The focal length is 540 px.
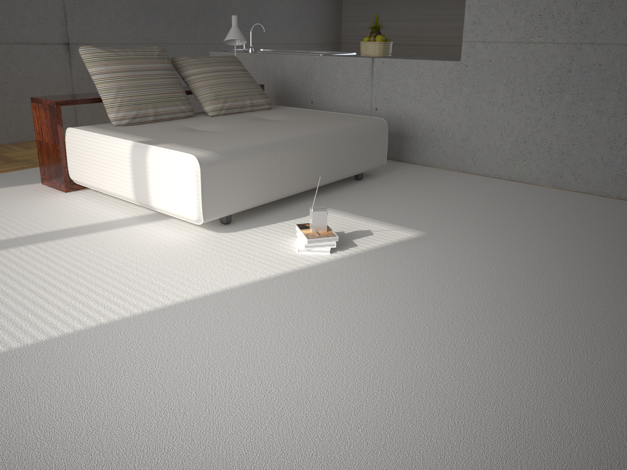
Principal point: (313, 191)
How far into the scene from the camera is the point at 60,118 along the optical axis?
412cm

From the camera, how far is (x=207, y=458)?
160 cm

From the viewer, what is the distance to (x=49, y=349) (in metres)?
2.14

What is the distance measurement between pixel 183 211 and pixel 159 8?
4.89 meters

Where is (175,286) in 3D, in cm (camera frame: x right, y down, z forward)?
(-69, 47, 270)

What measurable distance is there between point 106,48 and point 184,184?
1722 mm

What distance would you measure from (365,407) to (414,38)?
8.61 metres

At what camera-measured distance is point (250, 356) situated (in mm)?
2117

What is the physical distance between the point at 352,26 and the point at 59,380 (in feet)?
30.7

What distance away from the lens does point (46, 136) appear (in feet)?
14.0

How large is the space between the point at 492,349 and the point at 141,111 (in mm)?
3203

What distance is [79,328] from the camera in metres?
2.30

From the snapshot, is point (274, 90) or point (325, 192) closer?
point (325, 192)

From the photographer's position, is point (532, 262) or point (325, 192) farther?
point (325, 192)

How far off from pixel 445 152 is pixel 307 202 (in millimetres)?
1755

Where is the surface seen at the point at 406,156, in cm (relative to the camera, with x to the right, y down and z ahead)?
(94, -36, 545)

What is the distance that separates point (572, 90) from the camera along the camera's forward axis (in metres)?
4.36

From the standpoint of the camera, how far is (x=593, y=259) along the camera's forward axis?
3102 millimetres

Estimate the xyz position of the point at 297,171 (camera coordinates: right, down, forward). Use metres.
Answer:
(-0.11, -0.15, 3.92)

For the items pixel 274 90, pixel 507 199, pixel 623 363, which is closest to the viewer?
pixel 623 363

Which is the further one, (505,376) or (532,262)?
(532,262)

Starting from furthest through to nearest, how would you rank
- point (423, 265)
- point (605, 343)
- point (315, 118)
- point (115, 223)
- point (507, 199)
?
point (315, 118) > point (507, 199) > point (115, 223) > point (423, 265) > point (605, 343)

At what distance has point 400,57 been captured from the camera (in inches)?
219
